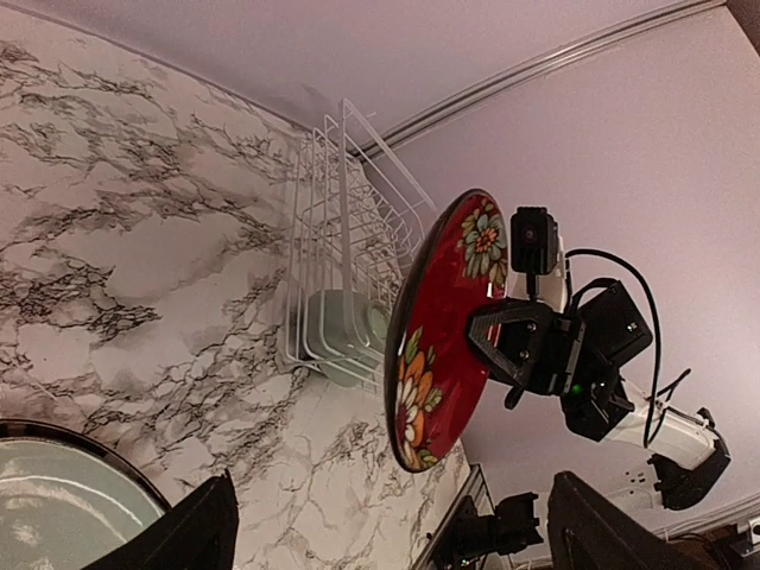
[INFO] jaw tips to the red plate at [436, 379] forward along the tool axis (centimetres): 11.0
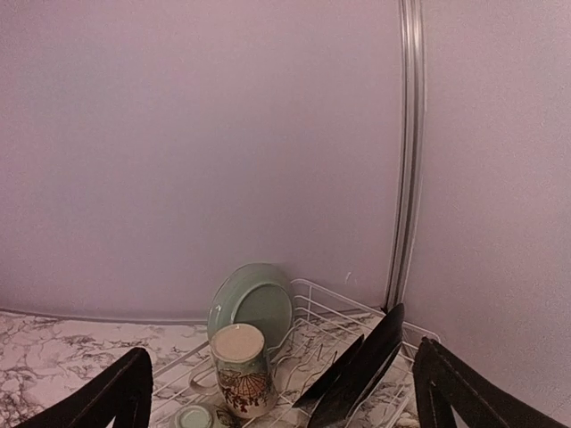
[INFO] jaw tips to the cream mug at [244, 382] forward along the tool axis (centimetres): 17.3
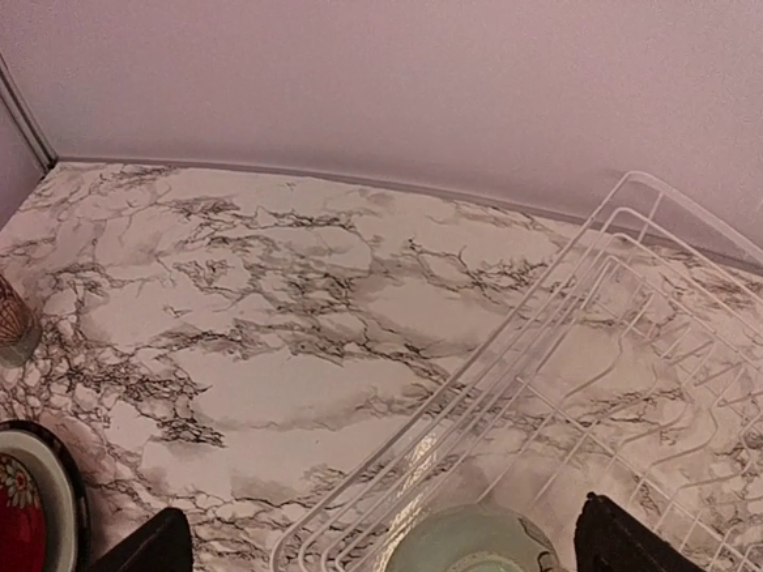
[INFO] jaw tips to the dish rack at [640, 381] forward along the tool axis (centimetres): 22.1
